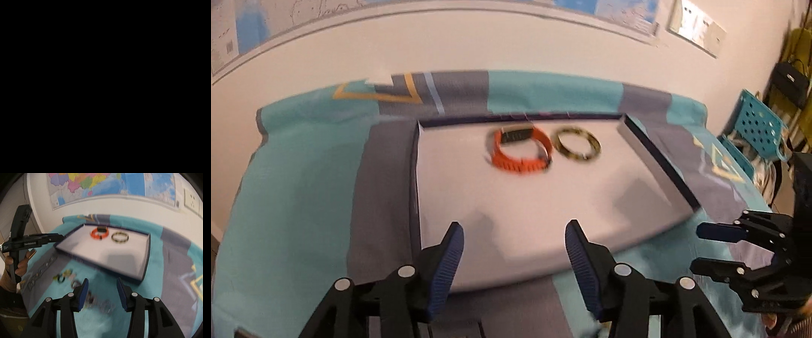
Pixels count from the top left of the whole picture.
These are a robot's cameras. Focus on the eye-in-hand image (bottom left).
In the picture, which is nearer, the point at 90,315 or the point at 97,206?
the point at 90,315

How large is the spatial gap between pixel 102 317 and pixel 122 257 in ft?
0.500

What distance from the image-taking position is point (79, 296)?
0.075 metres

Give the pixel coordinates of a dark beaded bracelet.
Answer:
(76, 283)

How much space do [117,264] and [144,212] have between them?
26.2 centimetres

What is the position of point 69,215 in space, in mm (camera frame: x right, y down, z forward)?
(-250, -353, 494)

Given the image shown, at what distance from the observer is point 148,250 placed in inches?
6.94

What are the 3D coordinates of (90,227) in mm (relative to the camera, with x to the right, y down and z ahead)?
(-53, -153, 333)

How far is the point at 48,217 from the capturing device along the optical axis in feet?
2.222

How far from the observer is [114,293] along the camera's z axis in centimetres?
14.4

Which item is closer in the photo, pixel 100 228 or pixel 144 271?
pixel 144 271

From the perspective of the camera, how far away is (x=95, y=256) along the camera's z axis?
0.219 meters

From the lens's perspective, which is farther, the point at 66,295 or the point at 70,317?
the point at 66,295

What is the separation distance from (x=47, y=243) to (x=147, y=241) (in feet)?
0.971

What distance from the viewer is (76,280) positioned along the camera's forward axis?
17.5cm

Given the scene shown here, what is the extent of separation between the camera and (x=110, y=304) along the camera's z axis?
130 mm

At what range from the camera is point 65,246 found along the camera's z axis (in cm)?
27.3

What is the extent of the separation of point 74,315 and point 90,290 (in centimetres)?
6.5

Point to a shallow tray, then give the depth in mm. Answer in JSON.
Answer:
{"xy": [147, 255], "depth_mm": 165}
